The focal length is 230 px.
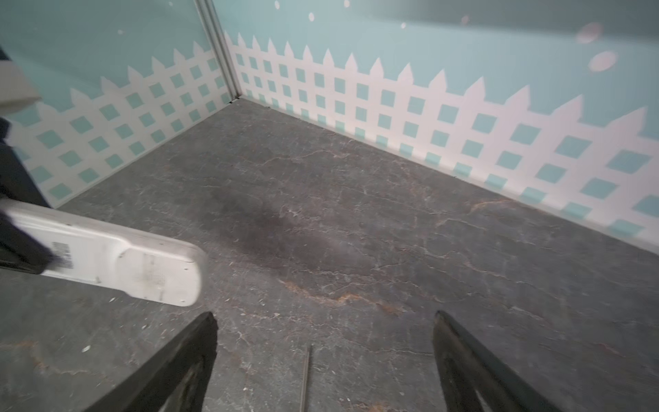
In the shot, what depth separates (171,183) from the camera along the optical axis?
19.71 inches

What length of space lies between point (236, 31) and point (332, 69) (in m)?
0.320

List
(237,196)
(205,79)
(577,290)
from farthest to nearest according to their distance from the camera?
(205,79)
(237,196)
(577,290)

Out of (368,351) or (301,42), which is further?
(301,42)

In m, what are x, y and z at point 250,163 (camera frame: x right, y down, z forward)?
(-0.166, -0.070, 0.521)

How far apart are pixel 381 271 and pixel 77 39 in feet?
2.399

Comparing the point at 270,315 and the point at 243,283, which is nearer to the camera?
the point at 270,315

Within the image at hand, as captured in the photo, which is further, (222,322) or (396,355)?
(222,322)

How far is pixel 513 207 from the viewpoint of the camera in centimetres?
39.0

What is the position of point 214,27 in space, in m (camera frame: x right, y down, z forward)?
(-0.308, -0.446, 0.649)

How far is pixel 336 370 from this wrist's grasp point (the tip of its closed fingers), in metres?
0.224

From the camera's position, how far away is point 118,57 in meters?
0.534

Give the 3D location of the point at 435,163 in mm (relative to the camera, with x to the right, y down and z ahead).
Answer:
(242, -68, 500)

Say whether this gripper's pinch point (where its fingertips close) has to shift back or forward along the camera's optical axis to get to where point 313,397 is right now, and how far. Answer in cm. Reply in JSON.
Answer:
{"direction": "forward", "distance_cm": 16.2}

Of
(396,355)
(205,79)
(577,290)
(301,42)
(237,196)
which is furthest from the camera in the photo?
(205,79)

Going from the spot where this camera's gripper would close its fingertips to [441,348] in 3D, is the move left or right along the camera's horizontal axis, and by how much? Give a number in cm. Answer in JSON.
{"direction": "right", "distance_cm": 4.6}

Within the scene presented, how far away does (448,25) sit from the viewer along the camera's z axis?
35.1 cm

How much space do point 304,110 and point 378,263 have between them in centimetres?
46.2

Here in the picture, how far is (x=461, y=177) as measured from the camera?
1.576ft

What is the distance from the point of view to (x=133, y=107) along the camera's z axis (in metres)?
0.590

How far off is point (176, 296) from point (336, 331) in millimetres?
193

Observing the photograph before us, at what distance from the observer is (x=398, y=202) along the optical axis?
0.416 m

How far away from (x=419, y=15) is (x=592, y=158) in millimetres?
327

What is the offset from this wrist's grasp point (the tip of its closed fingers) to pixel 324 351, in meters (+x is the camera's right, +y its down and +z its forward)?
(0.001, 0.126, 0.188)

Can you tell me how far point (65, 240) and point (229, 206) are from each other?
0.278m

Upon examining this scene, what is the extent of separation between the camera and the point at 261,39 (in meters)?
0.597

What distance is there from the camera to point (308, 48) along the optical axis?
528 mm
